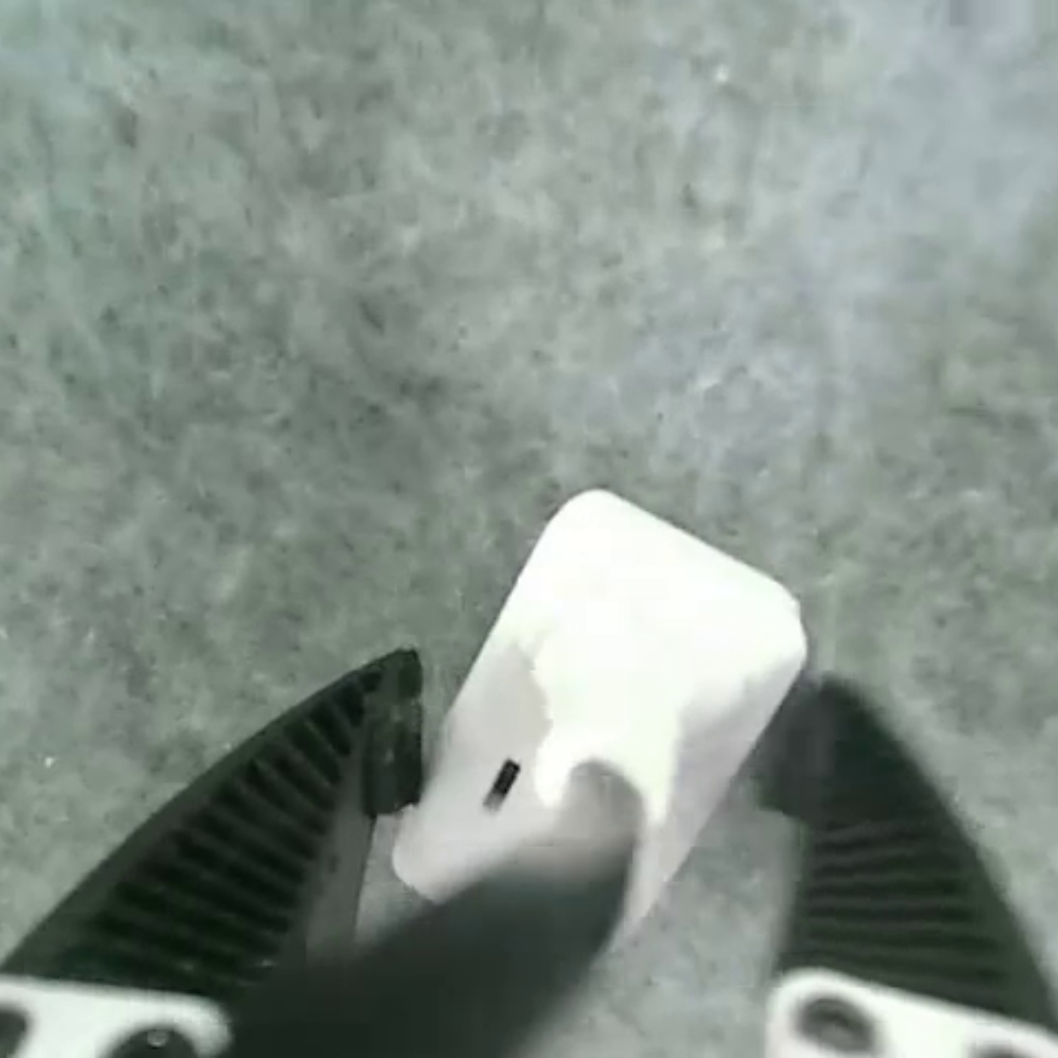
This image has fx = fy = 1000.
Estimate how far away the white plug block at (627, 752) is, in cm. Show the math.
True size ≈ 3.3 cm
Edge pixels: (471, 670), (719, 801)
Size in the image = sqrt((719 - 471)^2 + (801 - 670)^2) = 280 px
Distance = focal length * true size / size in the image = 1000 * 3.3 / 280 = 11.8 cm
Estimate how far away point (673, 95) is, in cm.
11.6
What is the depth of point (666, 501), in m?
0.127
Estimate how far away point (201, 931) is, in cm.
8.5
